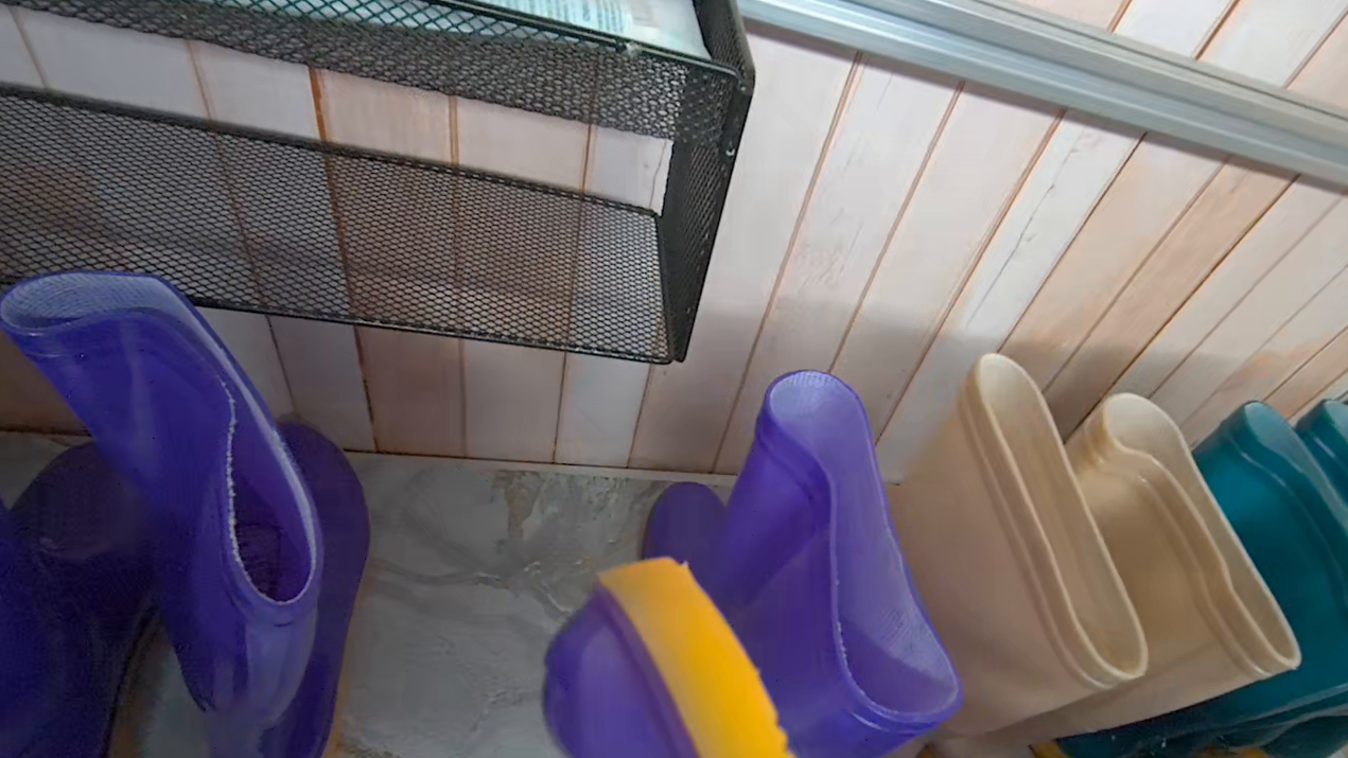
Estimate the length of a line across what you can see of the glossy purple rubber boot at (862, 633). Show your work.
Real size ≈ 14.1 cm
Edge pixels: (743, 465), (931, 730)
Size in the image = √((931 − 743)² + (730 − 465)²) = 325 px
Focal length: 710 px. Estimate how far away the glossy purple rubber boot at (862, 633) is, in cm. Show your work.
Depth = focal length × real size / size in the image = 710 × 14.1 / 325 = 30.8 cm
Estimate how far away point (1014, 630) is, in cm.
33.8
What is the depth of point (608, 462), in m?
0.621
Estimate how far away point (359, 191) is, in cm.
35.6
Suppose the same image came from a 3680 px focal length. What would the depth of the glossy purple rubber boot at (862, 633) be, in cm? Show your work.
Depth = focal length × real size / size in the image = 3680 × 14.1 / 325 = 159.7 cm
